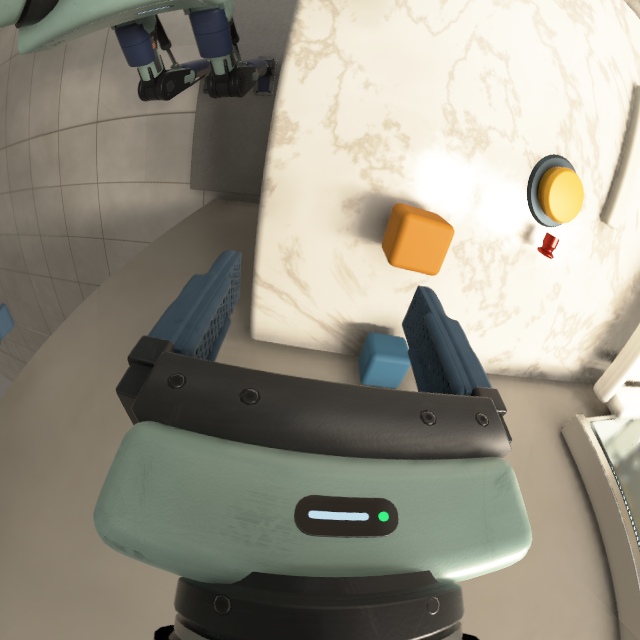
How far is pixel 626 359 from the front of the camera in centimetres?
33.6

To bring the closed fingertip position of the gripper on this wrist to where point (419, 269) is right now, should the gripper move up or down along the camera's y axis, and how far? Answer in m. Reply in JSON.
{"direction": "up", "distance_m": 0.036}

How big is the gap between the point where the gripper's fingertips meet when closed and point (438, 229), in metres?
0.165

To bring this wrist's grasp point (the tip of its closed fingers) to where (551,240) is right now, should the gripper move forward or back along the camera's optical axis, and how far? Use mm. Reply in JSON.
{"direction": "forward", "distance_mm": 123}

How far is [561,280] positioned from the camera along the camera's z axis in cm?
34.8

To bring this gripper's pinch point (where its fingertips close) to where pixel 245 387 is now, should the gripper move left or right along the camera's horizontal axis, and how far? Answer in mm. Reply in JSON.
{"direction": "left", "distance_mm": 21}

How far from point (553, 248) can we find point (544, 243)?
0.048 ft

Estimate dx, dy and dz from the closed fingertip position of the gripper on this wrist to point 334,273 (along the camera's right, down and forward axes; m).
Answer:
(0.015, -0.044, 0.213)

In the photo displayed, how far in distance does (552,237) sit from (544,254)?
0.026 m

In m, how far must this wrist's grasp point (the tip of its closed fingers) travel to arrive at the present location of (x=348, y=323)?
0.264

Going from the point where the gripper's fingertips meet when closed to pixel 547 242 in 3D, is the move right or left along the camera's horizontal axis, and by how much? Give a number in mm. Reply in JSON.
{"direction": "right", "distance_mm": 296}

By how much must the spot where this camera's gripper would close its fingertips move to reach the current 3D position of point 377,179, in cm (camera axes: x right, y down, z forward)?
(6.1, -14.3, 13.9)

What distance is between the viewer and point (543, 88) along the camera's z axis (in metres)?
0.188

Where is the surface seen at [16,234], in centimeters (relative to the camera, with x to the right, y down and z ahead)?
(-202.5, -57.0, 105.0)

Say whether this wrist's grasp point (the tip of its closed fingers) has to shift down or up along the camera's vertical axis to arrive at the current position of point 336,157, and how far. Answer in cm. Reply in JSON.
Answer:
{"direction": "up", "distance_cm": 16.3}

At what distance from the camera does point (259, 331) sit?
16.83 inches

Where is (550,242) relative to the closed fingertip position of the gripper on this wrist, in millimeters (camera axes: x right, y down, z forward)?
(298, -85, 125)

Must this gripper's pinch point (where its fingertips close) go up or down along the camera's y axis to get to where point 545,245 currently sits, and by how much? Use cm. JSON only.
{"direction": "up", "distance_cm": 8.3}

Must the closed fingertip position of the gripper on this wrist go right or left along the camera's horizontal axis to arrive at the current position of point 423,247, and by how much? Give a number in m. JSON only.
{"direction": "right", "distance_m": 0.098}

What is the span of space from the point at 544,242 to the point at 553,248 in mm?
15
